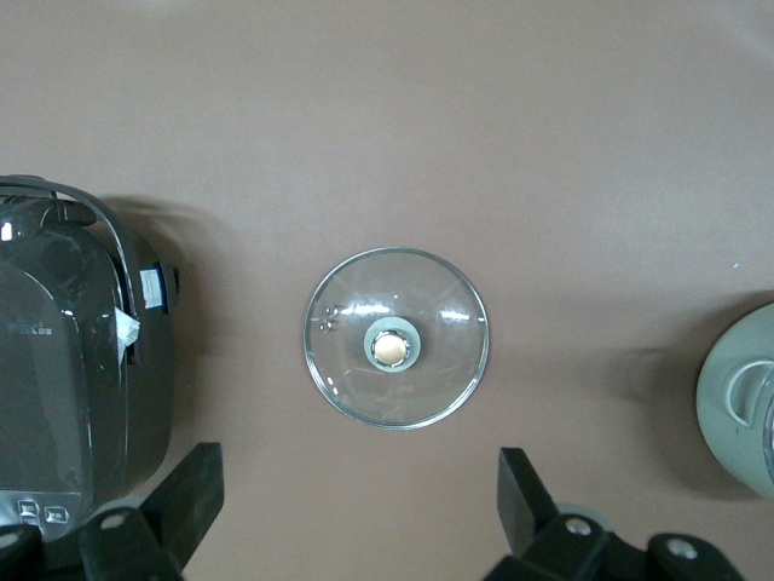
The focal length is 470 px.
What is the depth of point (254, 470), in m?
0.646
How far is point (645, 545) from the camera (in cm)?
61.7
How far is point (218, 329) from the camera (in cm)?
63.0
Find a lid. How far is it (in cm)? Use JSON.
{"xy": [396, 333], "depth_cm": 56.5}
